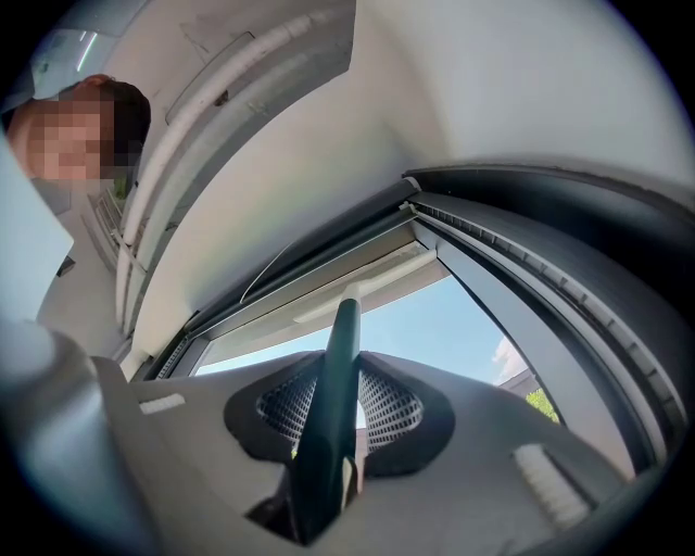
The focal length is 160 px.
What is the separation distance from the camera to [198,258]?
1.352 feet

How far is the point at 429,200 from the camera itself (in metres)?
0.191

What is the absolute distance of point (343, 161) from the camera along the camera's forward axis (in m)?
0.298

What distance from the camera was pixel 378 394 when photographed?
8.4 centimetres

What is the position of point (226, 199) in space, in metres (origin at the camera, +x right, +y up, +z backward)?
(-0.294, 0.189, -0.331)

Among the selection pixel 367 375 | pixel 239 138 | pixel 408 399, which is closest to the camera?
pixel 408 399

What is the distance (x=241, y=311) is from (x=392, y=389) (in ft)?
1.178

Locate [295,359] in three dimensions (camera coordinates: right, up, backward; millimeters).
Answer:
(-29, -48, -87)

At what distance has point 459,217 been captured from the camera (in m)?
0.142

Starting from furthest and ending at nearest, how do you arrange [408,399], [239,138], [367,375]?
[239,138]
[367,375]
[408,399]

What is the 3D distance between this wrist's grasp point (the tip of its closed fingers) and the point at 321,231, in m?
0.239

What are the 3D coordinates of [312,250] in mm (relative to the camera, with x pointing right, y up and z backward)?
(-60, 46, -286)

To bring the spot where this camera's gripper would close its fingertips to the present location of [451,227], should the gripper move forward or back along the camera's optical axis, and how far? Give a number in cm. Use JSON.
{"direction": "forward", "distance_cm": 4.7}

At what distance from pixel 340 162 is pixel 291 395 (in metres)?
0.373

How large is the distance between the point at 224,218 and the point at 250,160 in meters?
0.163

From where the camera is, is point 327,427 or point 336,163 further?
point 336,163

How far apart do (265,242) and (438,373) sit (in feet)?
1.407

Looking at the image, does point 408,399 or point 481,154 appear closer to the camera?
point 408,399

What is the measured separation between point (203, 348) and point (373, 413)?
649mm

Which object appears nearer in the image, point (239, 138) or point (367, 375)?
point (367, 375)

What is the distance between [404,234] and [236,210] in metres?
0.388

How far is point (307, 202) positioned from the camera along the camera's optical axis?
343mm

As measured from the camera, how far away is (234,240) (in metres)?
0.386

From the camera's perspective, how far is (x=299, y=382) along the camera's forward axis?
0.077 m

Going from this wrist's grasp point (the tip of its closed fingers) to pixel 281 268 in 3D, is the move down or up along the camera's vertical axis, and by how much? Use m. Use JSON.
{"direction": "up", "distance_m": 0.067}

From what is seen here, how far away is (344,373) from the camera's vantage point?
0.096m

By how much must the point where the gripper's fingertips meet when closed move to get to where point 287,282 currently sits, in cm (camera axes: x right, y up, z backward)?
(-9.9, 4.1, -17.8)
